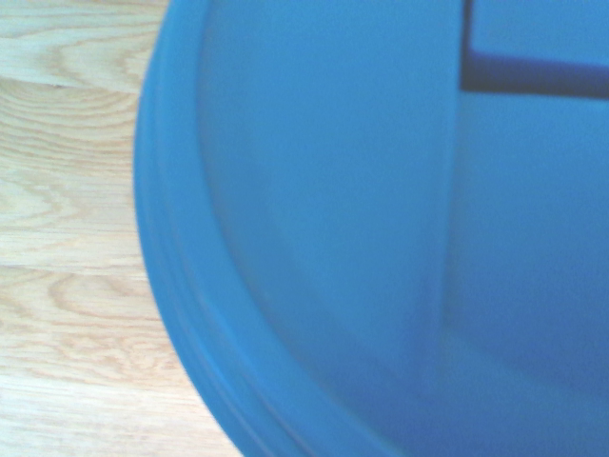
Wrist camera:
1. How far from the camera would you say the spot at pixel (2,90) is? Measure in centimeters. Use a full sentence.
From where the picture was taken, the spot at pixel (2,90) is about 30.7 cm away.
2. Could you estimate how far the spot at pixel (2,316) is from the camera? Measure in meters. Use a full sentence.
Looking through the camera, the spot at pixel (2,316) is about 0.275 m away.
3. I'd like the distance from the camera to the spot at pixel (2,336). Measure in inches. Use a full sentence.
Measured from the camera, the spot at pixel (2,336) is 10.7 in away.
